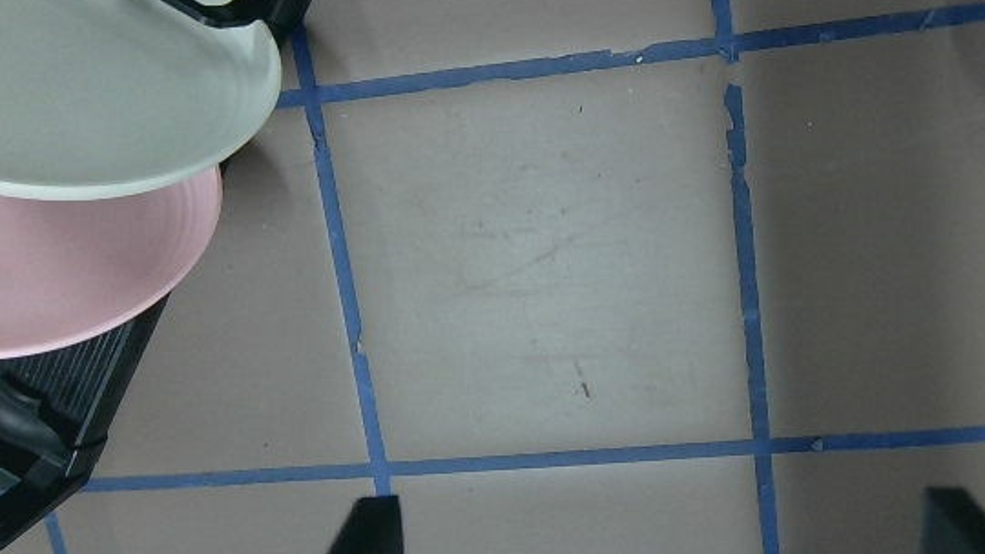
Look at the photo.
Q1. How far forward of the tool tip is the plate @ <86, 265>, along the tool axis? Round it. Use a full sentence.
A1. Counting only the direction the gripper points, the plate @ <86, 265> is ahead of the jaw tips by 11 inches.

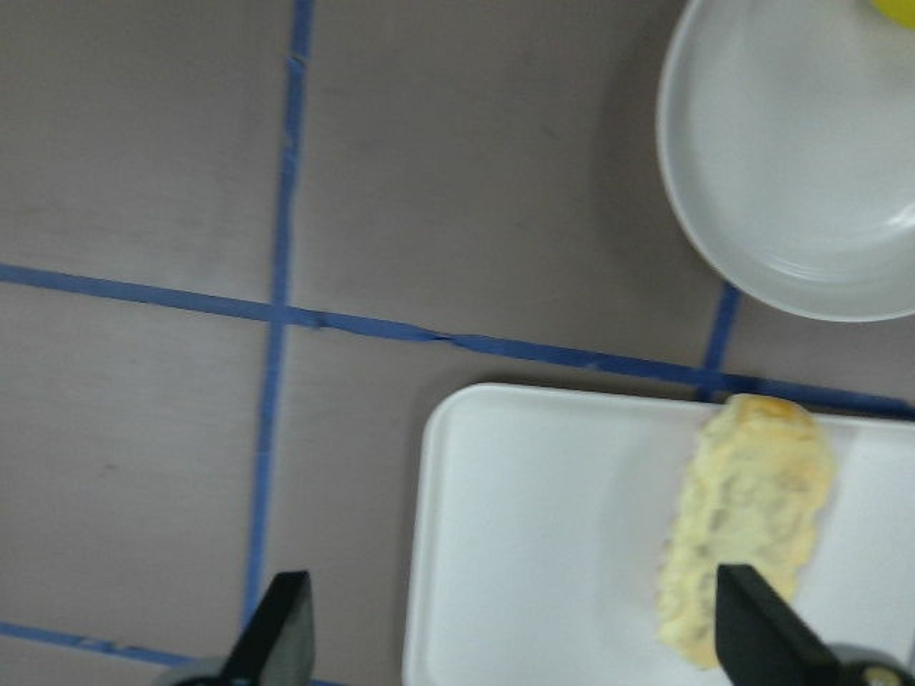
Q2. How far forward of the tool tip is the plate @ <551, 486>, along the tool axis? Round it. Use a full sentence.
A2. Counting only the direction the gripper points, the plate @ <551, 486> is ahead of the jaw tips by 8 inches.

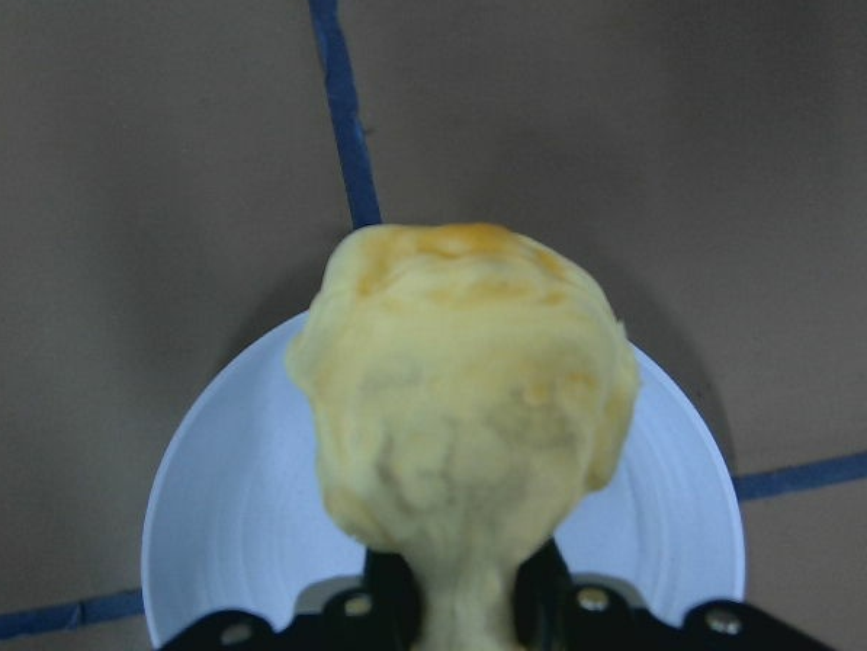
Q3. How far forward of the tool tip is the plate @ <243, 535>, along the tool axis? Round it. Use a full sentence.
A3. Counting only the direction the gripper points, the plate @ <243, 535> is ahead of the jaw tips by 3 inches.

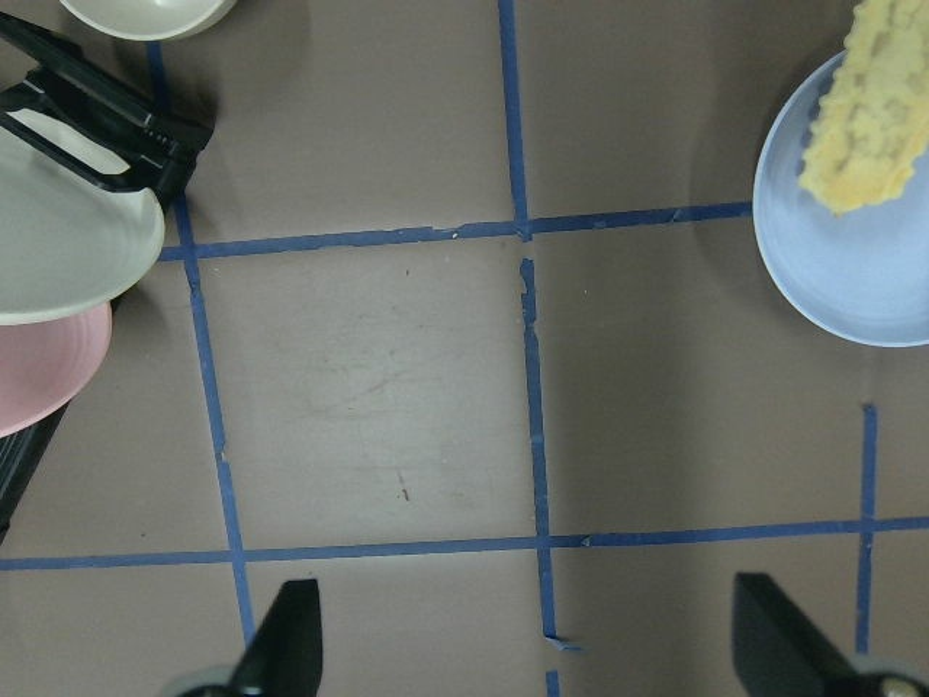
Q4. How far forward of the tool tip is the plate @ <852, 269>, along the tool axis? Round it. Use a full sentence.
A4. Counting only the direction the gripper points, the plate @ <852, 269> is ahead of the jaw tips by 12 inches.

